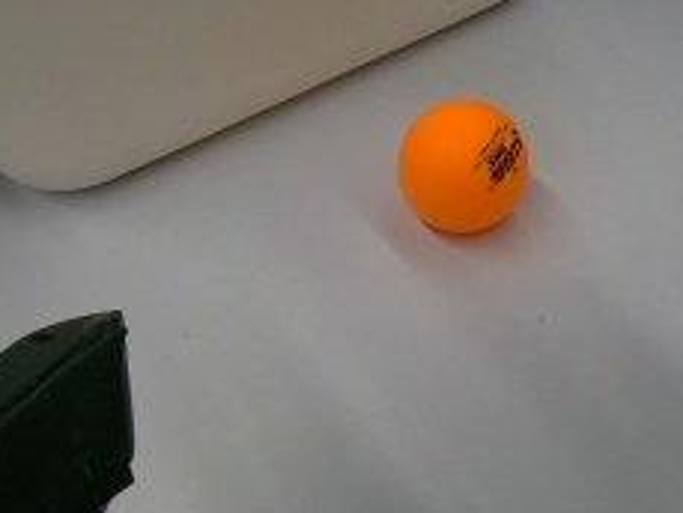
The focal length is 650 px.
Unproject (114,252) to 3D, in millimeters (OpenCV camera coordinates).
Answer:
(-75, -1, 222)

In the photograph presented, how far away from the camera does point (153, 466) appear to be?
0.171 meters

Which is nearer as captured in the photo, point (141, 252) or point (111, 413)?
point (111, 413)

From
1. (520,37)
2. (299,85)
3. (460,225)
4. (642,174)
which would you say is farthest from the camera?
(520,37)

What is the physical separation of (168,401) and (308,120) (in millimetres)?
123

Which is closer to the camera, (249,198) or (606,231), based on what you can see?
(606,231)

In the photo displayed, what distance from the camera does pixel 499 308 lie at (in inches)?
7.50

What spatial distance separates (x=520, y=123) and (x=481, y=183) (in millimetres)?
70

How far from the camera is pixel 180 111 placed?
0.229m

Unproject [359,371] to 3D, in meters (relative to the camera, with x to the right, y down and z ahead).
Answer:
(0.005, 0.033, 0.183)

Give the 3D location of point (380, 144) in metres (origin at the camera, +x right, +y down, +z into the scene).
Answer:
(0.015, -0.041, 0.242)

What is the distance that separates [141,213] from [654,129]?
18.8cm

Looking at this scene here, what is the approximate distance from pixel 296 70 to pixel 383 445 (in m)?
0.143

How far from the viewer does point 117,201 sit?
0.779 feet

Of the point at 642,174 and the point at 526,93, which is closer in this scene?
the point at 642,174

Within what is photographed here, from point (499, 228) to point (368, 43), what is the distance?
0.308ft

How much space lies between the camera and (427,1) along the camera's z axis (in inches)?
10.06

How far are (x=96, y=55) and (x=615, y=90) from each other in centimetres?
18.7

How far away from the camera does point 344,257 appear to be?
8.25 inches

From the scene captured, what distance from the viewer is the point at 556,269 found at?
0.647 feet

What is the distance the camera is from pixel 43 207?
0.240 m

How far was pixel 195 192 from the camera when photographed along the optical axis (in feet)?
0.775

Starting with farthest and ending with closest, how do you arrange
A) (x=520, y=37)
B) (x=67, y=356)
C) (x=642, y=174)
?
1. (x=520, y=37)
2. (x=642, y=174)
3. (x=67, y=356)
